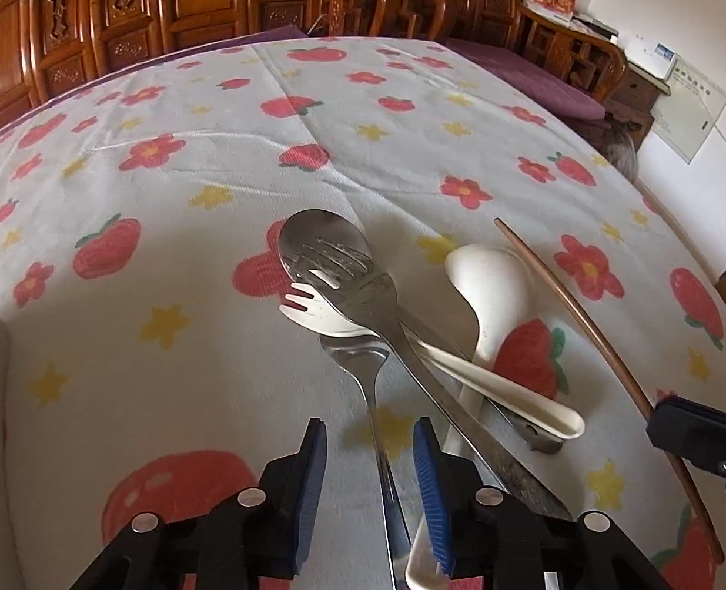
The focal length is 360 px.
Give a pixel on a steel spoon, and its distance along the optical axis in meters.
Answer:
(325, 245), 0.159 meters

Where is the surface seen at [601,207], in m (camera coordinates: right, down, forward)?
(0.205, -0.082, 0.259)

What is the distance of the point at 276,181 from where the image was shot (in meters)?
0.219

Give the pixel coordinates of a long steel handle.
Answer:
(387, 498)

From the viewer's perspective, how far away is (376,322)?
135 mm

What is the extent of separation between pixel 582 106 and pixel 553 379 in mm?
1006

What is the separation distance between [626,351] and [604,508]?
0.095 metres

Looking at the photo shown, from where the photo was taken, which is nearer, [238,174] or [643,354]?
[643,354]

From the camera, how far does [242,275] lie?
0.562ft

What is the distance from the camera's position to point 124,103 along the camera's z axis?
30.8cm

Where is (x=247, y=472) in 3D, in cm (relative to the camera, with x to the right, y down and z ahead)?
(-4.3, 6.4, 11.8)

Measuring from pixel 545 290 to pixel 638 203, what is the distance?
22.5 cm

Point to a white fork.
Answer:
(313, 309)

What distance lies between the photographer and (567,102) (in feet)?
2.517

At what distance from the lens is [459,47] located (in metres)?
0.880

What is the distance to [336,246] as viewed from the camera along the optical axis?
0.157 metres

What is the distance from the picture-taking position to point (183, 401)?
130 mm

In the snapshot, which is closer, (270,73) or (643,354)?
(643,354)

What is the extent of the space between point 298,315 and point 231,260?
0.056m

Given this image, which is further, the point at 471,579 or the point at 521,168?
the point at 521,168

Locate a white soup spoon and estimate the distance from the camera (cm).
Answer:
(489,286), 15.5 cm
